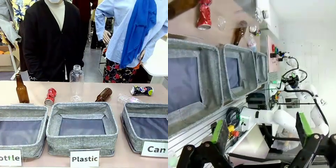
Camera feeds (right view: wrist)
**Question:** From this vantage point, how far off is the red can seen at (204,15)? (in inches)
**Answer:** 15.5 in

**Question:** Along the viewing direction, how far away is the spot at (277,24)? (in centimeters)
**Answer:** 267.7 cm

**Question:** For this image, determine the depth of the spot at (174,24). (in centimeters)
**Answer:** 31.2 cm

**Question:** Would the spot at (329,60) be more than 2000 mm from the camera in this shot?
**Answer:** yep

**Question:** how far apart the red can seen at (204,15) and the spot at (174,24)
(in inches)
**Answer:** 4.8 in

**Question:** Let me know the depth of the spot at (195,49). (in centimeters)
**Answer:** 40.3 cm

